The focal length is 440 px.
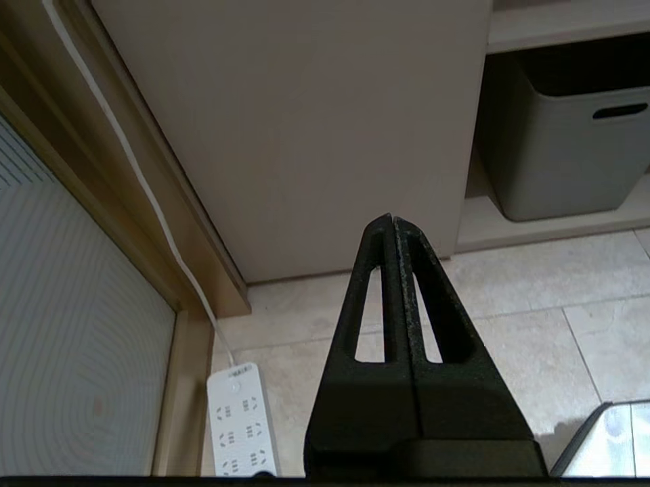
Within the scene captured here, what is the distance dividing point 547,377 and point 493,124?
45.7 centimetres

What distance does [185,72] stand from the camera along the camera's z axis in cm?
49.0

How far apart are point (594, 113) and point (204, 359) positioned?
2.402ft

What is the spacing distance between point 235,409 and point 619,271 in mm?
727

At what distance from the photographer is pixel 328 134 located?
58.0 cm

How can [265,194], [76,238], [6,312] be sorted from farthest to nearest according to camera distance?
[265,194] → [76,238] → [6,312]

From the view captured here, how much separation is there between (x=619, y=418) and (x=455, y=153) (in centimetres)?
38.5

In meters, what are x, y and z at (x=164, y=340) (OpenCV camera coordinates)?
(-0.236, 0.143, 0.663)

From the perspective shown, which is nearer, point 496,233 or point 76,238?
point 76,238

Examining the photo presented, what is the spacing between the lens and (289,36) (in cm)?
46.8

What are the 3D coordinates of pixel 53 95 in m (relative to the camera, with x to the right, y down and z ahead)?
(-0.262, -0.143, 0.441)

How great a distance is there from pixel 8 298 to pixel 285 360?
1.512 ft

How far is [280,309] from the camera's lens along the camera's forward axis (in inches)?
32.98

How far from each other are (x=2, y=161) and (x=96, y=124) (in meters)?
0.100

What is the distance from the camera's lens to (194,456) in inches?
27.18

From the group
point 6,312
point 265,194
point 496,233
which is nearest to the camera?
point 6,312

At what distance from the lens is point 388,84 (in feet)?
1.729

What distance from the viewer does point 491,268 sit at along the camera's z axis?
2.699ft

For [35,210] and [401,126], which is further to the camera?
[401,126]

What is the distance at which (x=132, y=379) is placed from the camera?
1.868ft

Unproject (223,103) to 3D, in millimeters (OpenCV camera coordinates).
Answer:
(-119, -165, 527)

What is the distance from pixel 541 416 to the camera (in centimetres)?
66.0

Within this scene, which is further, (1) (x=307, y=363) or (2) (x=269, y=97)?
(1) (x=307, y=363)
